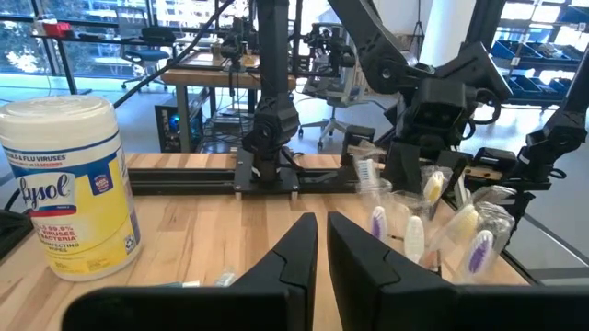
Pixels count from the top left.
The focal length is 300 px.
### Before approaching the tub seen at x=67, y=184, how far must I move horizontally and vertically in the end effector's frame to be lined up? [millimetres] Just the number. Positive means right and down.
-254, 67

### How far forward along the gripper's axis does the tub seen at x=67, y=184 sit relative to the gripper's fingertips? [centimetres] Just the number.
19.1

